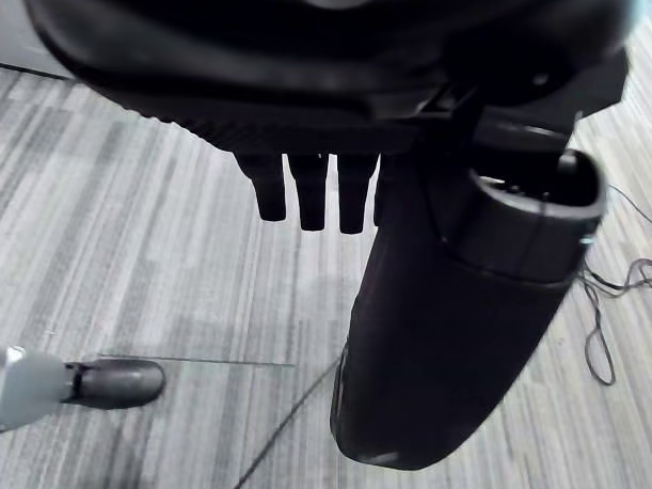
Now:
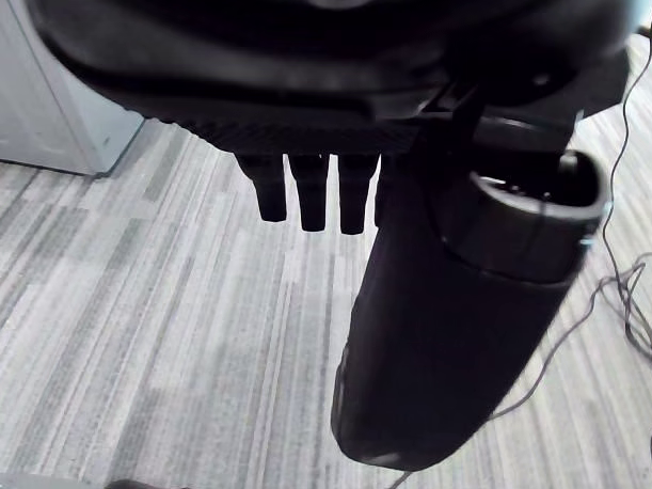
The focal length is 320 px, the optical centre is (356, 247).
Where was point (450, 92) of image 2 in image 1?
on the gripper
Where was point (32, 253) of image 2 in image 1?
[23, 146]
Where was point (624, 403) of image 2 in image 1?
hidden
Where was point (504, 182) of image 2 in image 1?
on the gripper
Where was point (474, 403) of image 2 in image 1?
on the gripper
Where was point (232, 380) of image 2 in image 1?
[218, 258]
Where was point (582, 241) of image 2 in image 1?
on the gripper
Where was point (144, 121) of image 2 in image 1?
hidden
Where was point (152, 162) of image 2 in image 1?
hidden
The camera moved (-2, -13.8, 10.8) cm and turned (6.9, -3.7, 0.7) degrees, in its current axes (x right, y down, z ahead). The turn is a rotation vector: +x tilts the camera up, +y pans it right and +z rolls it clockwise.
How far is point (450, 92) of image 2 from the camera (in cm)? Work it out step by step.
Match in image 1: it moves with the camera, so can't triangulate
Depth ≈ 5.3 cm
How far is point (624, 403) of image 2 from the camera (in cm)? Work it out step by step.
Match in image 1: hidden, so can't triangulate
Depth ≈ 72.4 cm
